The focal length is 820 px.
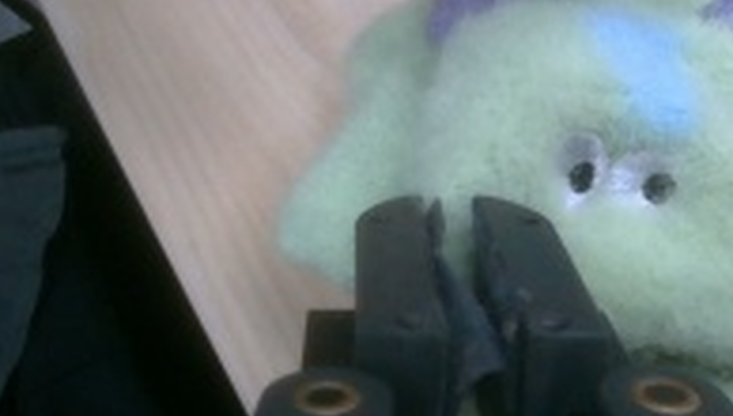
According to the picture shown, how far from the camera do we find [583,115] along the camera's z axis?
9.6cm

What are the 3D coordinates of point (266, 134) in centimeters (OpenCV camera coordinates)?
(-2.2, -1.6, 18.4)

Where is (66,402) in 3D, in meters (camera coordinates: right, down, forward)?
(-0.090, 0.058, 0.245)

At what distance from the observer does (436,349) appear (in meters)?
0.073

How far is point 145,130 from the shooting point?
189 mm

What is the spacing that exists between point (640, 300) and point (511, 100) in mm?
27

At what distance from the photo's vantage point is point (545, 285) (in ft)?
0.254

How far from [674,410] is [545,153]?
3.6 cm

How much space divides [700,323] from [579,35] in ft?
0.141

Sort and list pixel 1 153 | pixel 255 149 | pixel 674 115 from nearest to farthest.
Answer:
pixel 674 115
pixel 255 149
pixel 1 153

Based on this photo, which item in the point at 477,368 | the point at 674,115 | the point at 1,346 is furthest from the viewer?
the point at 1,346

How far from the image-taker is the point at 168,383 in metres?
0.243

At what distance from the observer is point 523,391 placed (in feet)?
0.238

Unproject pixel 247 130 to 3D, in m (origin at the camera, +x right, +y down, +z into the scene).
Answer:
(-0.027, -0.017, 0.185)

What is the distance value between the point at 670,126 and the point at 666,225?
17mm

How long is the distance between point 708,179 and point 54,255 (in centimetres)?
20.8

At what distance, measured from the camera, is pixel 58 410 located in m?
0.245

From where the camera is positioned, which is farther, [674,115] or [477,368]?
[674,115]

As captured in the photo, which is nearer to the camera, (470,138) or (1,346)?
(470,138)

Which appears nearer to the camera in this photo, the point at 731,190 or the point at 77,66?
the point at 731,190

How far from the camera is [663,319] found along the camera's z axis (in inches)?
3.74

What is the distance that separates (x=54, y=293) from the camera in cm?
25.5

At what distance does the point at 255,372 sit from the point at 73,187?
13.0 centimetres
